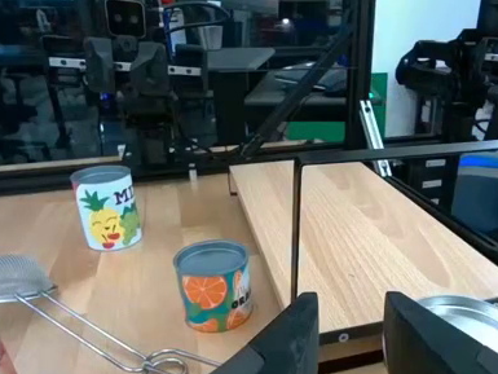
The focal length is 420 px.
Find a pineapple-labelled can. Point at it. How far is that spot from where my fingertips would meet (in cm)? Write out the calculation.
Where the fingertips would meet: pixel (349, 307), depth ≈ 11.0 cm
Pineapple-labelled can: pixel (104, 187), depth ≈ 46.0 cm
Ahead = object depth - fingertip depth = 46.0 - 11.0 = 35.0 cm
Right of the fingertips ≈ -23.8 cm
Down from the fingertips ≈ -7.1 cm
Distance = √(ahead² + right² + down²) = √(35.0² + (-23.8)² + (-7.1)²) = 42.9 cm
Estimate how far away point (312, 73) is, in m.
0.726
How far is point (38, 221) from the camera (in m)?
0.563
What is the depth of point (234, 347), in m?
0.344
